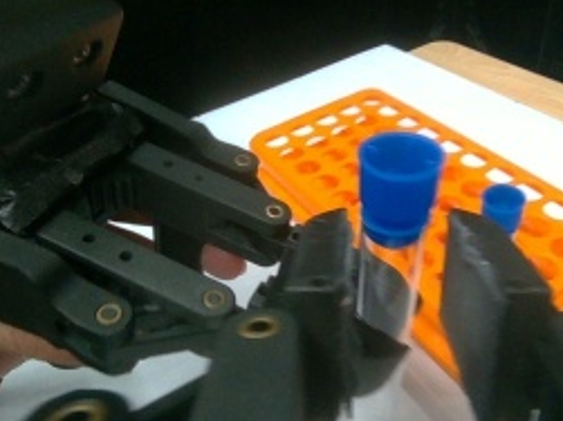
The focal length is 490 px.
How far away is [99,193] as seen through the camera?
13.9cm

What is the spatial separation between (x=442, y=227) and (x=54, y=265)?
8.35 inches

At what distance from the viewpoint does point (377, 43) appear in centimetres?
141.9

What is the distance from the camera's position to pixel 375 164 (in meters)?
0.078

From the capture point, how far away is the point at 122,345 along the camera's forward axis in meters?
0.111

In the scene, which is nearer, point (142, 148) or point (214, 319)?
point (214, 319)

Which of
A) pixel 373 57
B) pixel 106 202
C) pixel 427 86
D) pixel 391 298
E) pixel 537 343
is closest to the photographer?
pixel 537 343

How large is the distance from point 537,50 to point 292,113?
124.8 centimetres

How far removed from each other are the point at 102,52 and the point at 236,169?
46 mm

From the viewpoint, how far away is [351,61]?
0.563 metres

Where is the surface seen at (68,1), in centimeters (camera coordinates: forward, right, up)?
(11.2, -4.5, 4.5)

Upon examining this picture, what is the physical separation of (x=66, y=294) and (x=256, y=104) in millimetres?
430

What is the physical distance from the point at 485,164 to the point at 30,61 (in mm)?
273

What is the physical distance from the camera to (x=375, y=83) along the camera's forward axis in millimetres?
514

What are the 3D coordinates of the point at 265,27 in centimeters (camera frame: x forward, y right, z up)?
(115.5, -3.1, 42.2)

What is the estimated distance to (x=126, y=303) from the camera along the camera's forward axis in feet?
0.368

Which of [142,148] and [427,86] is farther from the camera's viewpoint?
[427,86]

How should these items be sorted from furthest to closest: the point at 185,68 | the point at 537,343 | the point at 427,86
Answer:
the point at 185,68
the point at 427,86
the point at 537,343

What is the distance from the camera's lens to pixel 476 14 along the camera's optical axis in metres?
1.460

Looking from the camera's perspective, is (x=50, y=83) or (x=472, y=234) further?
(x=50, y=83)

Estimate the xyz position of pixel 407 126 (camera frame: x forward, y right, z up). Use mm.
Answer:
(363, 96, 64)

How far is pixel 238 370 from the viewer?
6.0 centimetres

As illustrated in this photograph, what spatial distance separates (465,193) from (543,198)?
4.6 cm
